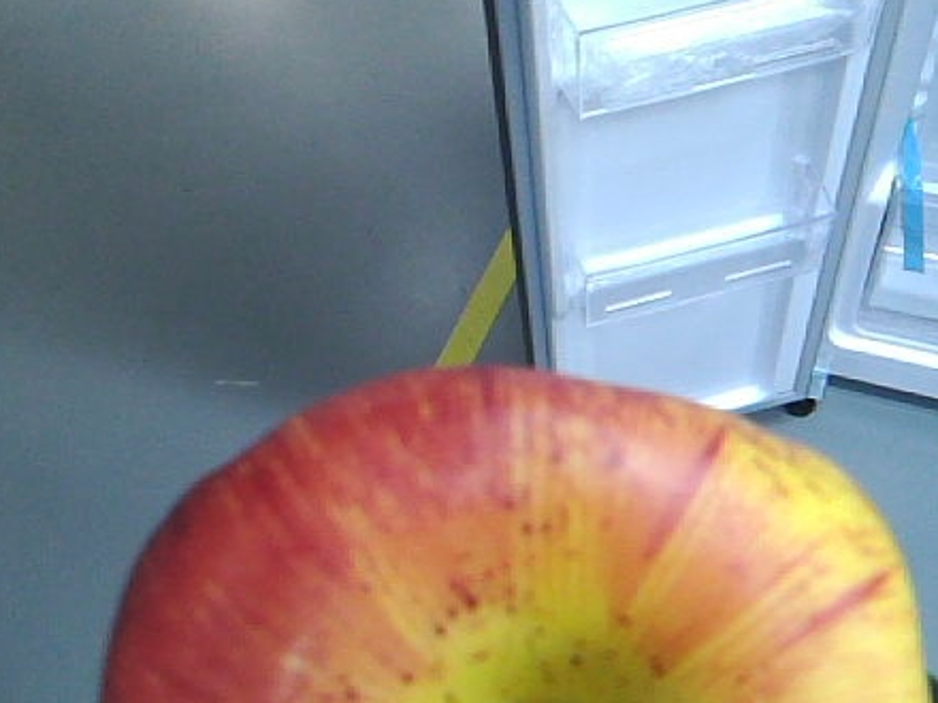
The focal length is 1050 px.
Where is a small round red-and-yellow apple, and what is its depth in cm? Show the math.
Location: (521, 667)
Endpoints: (107, 672), (924, 672)
Span in the image = 924 - 107 = 817 px
Actual span ≈ 6.5 cm
Depth = focal length · actual span / span in the image = 1050 · 6.5 / 817 = 8.4 cm
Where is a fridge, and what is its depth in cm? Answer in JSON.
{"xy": [687, 103], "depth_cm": 97.3}
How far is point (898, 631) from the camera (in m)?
0.08
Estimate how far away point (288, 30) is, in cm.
210.9
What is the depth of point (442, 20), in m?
2.09
